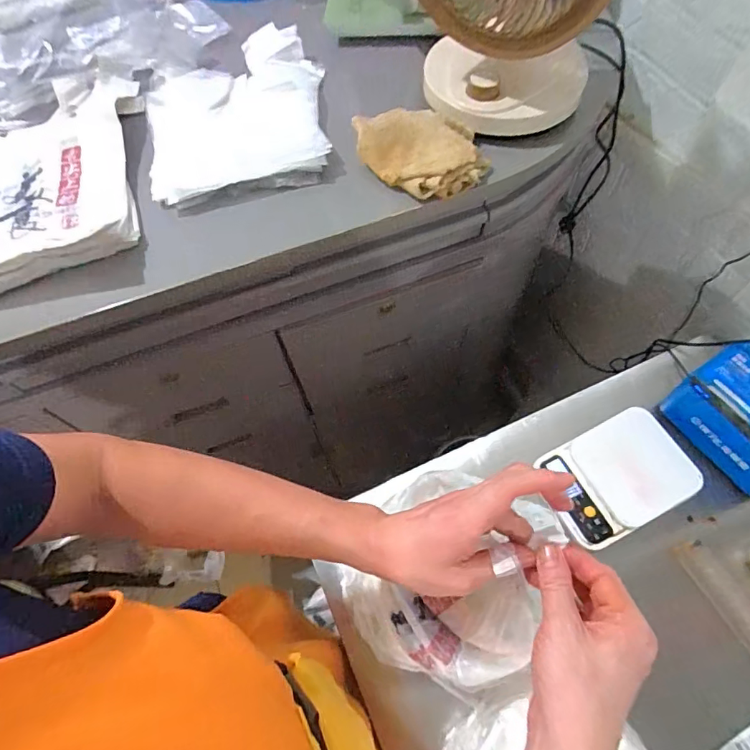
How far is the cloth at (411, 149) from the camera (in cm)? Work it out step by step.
Edge pixels: (361, 161), (488, 162)
Actual size ≈ 14.8 cm
Size in pixels = √((488 - 361)² + (162 - 161)²) = 127 px
Focal length ≈ 490 px
Depth = focal length · actual size / size in pixels = 490 · 14.8 / 127 = 57.1 cm
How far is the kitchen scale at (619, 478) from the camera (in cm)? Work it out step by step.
Edge pixels: (560, 520), (683, 450)
Actual size ≈ 18.8 cm
Size in pixels = √((683 - 560)² + (520 - 450)²) = 142 px
Depth = focal length · actual size / size in pixels = 490 · 18.8 / 142 = 64.9 cm
